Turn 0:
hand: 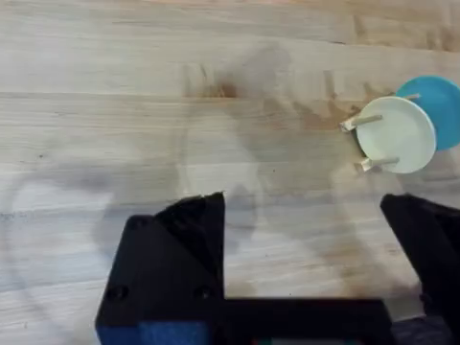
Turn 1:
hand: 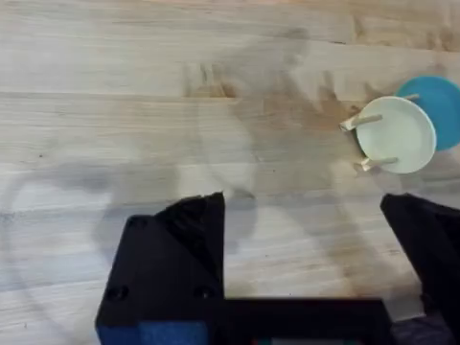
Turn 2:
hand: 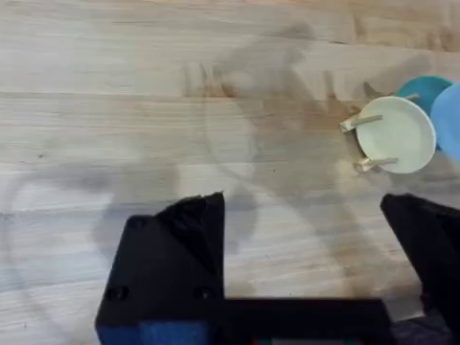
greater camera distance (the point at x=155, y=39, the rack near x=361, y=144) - The rack near x=361, y=144
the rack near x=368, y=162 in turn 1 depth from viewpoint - 53.8 cm
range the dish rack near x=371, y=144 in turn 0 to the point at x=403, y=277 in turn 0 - 23.2 cm
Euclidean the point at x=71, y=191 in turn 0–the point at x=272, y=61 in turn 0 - 32.9 cm
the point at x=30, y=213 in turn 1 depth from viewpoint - 40.4 cm
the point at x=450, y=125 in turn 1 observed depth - 49.8 cm
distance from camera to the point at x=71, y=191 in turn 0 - 41.9 cm
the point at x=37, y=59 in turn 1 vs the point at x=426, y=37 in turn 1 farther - The point at x=426, y=37 in turn 1
